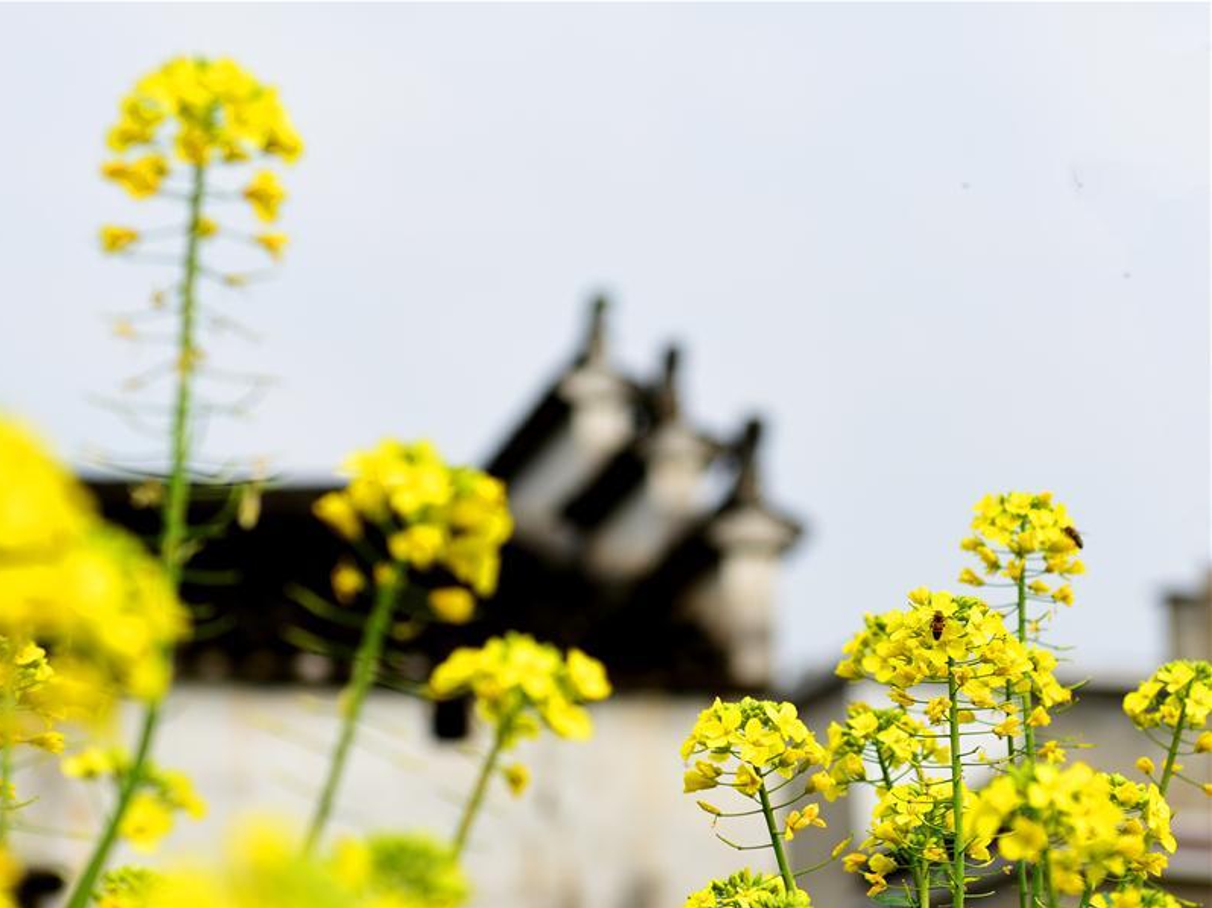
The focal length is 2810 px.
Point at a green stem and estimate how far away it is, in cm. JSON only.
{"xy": [173, 577], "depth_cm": 87.8}
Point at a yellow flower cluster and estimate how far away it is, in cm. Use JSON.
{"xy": [950, 653], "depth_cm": 119.5}
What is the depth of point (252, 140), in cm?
96.1
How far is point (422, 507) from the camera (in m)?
0.897
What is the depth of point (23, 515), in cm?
73.0
